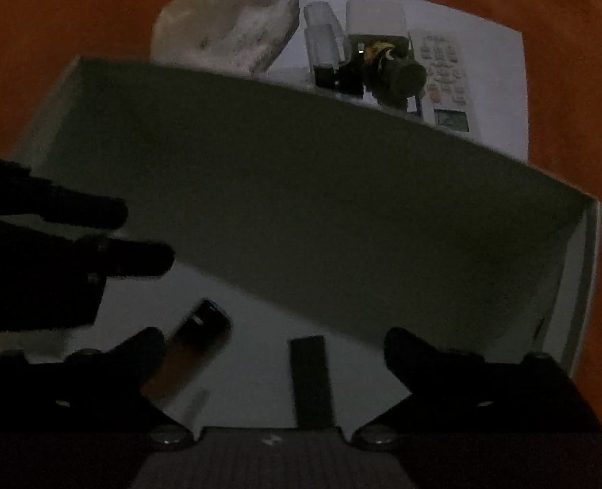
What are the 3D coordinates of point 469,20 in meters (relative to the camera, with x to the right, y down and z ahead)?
(0.196, -0.251, 0.313)

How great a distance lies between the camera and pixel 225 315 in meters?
0.256

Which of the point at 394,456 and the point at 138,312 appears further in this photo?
the point at 138,312

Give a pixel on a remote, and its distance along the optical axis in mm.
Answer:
(445, 72), 286 mm

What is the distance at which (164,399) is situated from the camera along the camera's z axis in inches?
9.48

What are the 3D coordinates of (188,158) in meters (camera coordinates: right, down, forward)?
(-0.100, -0.079, 0.307)

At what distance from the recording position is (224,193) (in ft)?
0.973

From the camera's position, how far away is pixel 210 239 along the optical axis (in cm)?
28.3

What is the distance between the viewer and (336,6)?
32.5 cm

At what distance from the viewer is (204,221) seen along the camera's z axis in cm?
29.0

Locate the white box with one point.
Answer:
[584, 269]

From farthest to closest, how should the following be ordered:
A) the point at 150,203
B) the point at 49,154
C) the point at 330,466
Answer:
1. the point at 150,203
2. the point at 49,154
3. the point at 330,466

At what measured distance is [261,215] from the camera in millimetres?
285

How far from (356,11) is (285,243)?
0.228m

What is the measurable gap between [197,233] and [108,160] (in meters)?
0.106

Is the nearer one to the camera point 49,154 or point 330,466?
point 330,466

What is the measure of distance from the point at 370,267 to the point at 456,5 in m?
0.389

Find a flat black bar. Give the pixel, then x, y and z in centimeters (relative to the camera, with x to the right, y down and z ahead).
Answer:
(312, 379), at (0.9, 9.3, 23.7)

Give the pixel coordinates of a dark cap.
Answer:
(193, 350)

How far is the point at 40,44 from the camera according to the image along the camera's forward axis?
1.444 feet

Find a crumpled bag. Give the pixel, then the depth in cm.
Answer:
(229, 29), 29.0 cm

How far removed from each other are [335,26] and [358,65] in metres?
0.067
